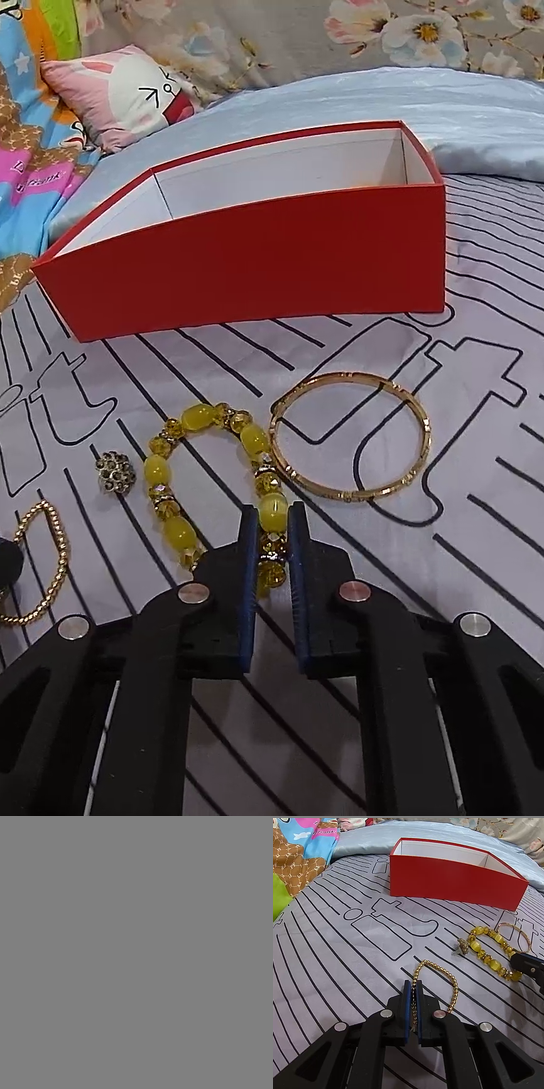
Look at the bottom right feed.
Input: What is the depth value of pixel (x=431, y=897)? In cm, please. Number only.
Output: 21.3
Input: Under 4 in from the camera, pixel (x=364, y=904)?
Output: no
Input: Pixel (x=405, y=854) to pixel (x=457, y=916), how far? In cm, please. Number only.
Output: 23.4
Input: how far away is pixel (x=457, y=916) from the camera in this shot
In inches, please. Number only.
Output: 7.6
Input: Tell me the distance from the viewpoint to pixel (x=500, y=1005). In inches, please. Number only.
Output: 4.7
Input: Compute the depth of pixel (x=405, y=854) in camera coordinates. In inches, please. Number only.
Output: 12.0
